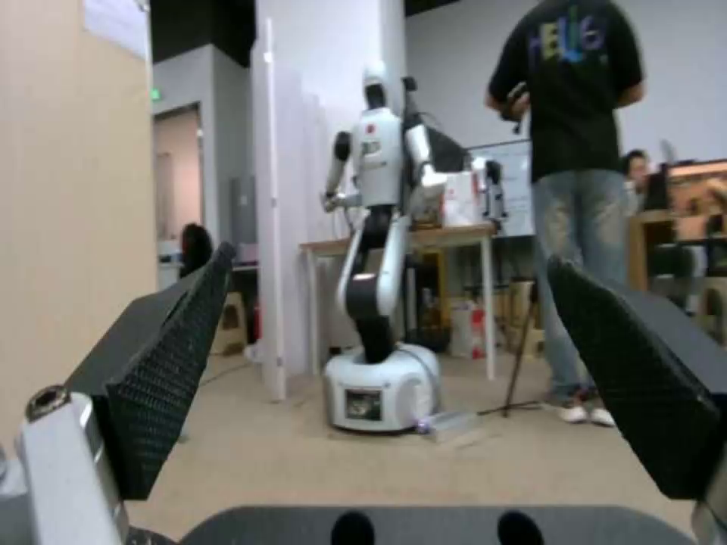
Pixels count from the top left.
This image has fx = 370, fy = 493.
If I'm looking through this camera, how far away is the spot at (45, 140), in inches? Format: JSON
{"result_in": 56.8}
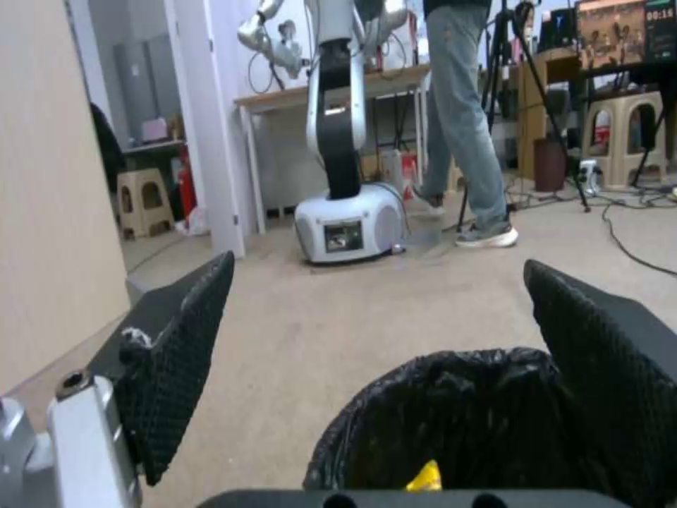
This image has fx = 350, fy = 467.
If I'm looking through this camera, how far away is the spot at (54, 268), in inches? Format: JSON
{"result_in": 48.9}
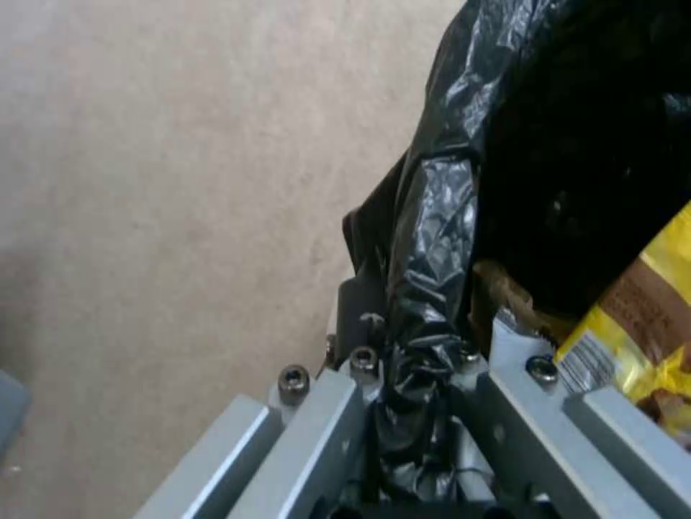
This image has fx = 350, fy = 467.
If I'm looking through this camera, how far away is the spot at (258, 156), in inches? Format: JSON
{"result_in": 22.0}
